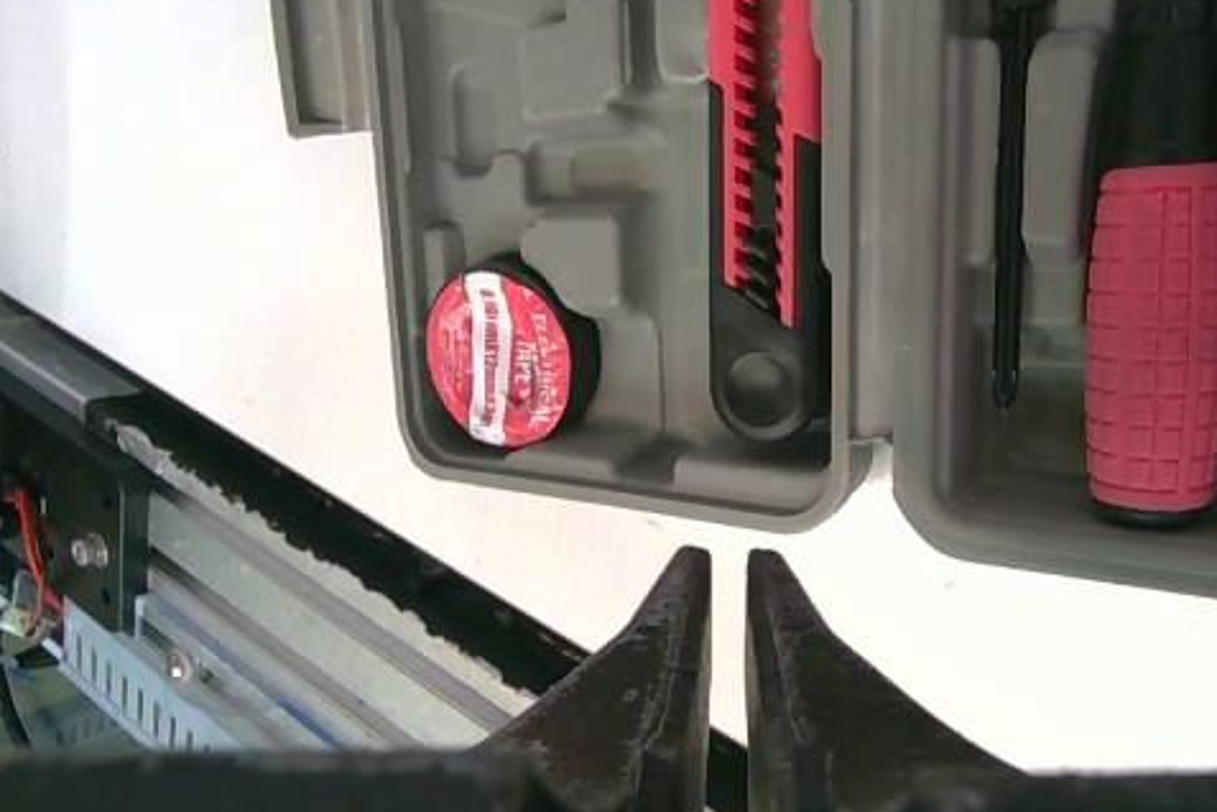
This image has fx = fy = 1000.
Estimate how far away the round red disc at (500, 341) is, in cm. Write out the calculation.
Real size ≈ 4.0 cm
Endpoints: (500, 274), (500, 445)
Size in pixels = 445 - 274 = 171 px
Depth = focal length * real size / size in pixels = 1000 * 4.0 / 171 = 23.4 cm
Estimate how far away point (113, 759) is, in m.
0.04
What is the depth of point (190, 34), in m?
0.30
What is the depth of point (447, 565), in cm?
29.0
